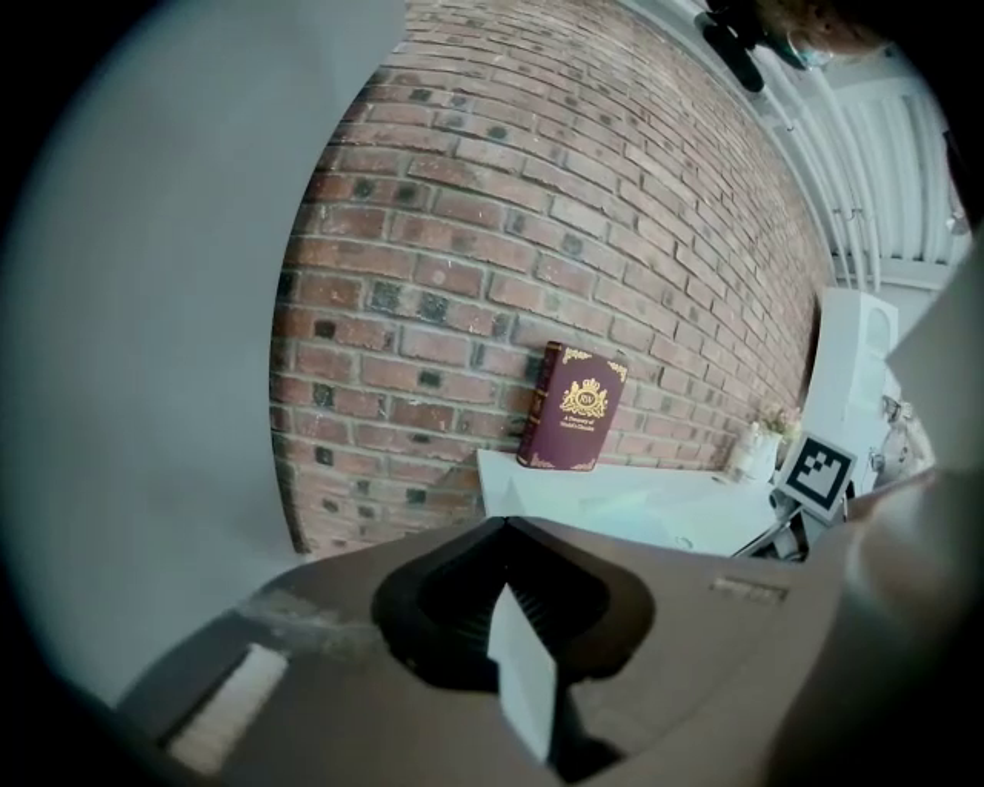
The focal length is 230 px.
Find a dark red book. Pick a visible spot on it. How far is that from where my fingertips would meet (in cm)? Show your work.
Where the fingertips would meet: at (514, 504), depth ≈ 11.0 cm
Dark red book: at (578, 386), depth ≈ 37.4 cm
Ahead = object depth - fingertip depth = 37.4 - 11.0 = 26.4 cm
Right of the fingertips ≈ 12.6 cm
Down from the fingertips ≈ -7.3 cm
Straight-line distance = √(ahead² + right² + down²) = √(26.4² + 12.6² + (-7.3)²) = 30.1 cm
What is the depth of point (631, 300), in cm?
40.4
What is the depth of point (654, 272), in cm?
39.7
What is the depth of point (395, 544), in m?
0.071
